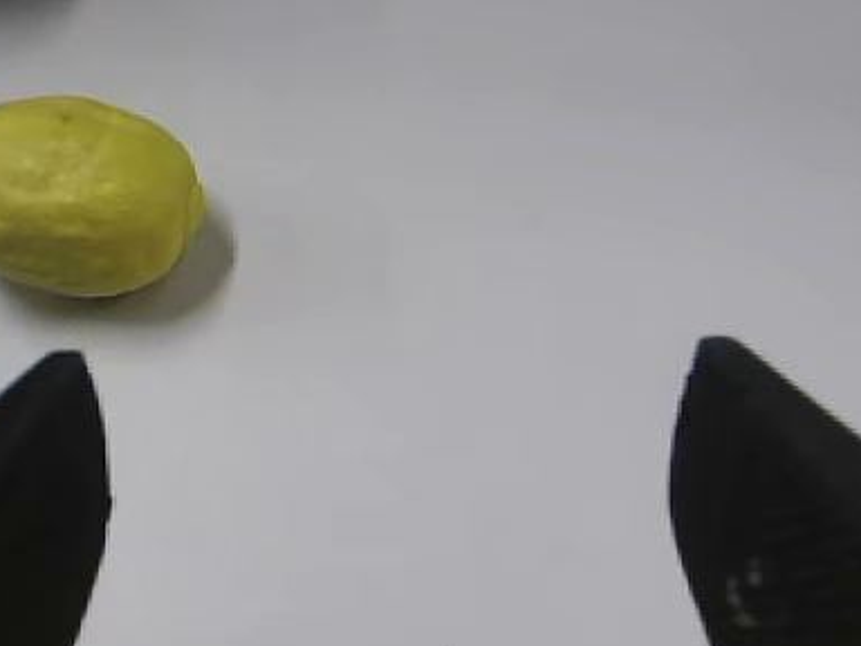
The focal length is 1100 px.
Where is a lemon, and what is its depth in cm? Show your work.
Pixel: (66, 196)
Edges: (35, 291), (98, 102)
Apparent size = √((98 − 35)² + (291 − 102)²) = 199 px
Actual size ≈ 6.4 cm
Depth = focal length × actual size ÷ apparent size = 1100 × 6.4 ÷ 199 = 35.4 cm
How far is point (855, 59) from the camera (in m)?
0.448
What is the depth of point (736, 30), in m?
0.459
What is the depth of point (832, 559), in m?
0.085
